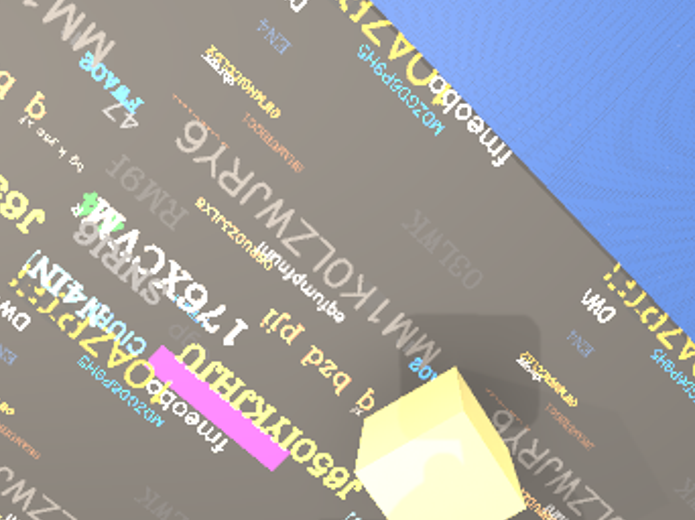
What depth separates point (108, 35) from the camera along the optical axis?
24.3cm

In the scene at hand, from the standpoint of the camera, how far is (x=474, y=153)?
0.769 feet

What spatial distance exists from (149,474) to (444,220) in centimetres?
16.9

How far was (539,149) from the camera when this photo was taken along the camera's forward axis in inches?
44.23

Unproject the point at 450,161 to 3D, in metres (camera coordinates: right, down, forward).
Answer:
(0.041, -0.038, 0.236)

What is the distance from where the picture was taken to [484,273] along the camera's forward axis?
242 millimetres

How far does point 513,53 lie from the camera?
1102 millimetres

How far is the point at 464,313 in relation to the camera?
24.6 cm

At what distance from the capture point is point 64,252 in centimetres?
26.0

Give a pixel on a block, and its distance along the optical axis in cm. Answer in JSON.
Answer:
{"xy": [437, 466], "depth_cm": 21.0}

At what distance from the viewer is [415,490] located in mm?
213

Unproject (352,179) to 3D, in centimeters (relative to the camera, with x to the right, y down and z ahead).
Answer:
(0.4, -3.1, 24.2)
